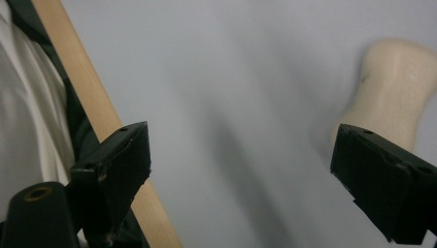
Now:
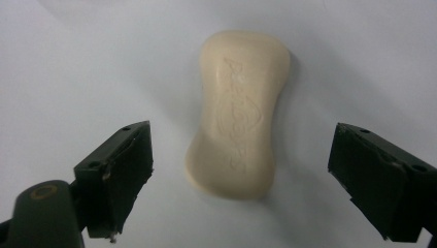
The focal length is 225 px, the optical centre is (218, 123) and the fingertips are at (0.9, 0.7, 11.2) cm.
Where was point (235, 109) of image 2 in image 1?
[402, 96]
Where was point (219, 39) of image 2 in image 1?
[396, 42]
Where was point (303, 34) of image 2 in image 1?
out of view
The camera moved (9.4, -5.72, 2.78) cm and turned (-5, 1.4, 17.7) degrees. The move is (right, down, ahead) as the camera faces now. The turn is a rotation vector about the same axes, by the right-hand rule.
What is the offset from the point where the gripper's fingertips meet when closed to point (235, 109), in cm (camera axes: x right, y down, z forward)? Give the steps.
In image 1: (402, 96)
Lens distortion: small
With the camera's turn undone = (402, 96) rotated by (5, -1.4, -17.7) degrees = (378, 22)
Shift in x = 378 − 235 = 143 px
Pixels from centre = 378 − 218 = 160 px
Depth = (focal length × move right − pixels from centre × move ahead) / shift = (225 × 9.4 − 160 × 2.78) / 143 = (2115 − 444.8) / 143 = 1670.2 / 143 = 11.7 cm
Right of the camera = (x − centre x) × depth / focal length = (235 − 218) × 11.7 / 225 = 0.9 cm
Down from the camera = (y − centre y) × depth / focal length = (109 − 123) × 11.7 / 225 = -0.7 cm
Offset = (right, down, depth) − fingertips = (0.9, -0.7, 11.7) − (0.9, 0.7, 11.2) = (0.0, -1.4, 0.5) cm
Would the fingertips close on that exact spot? maybe
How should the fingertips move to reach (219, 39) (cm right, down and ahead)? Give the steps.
In image 1: (396, 42)
Lens distortion: small
With the camera's turn undone = (396, 42) rotated by (5, -1.4, -17.7) degrees = (359, -31)
Shift in x = 359 − 219 = 140 px
Pixels from centre = 359 − 218 = 141 px
Depth = (focal length × move right − pixels from centre × move ahead) / shift = (225 × 9.4 − 141 × 2.78) / 140 = (2115 − 391.98) / 140 = 1723.02 / 140 = 12.3 cm
Right of the camera = (x − centre x) × depth / focal length = (219 − 218) × 12.3 / 225 = 0.1 cm
Down from the camera = (y − centre y) × depth / focal length = (39 − 123) × 12.3 / 225 = -4.6 cm
Offset = (right, down, depth) − fingertips = (0.1, -4.6, 12.3) − (0.9, 0.7, 11.2) = (-0.8, -5.3, 1.1) cm
Would the fingertips close on that exact spot? no
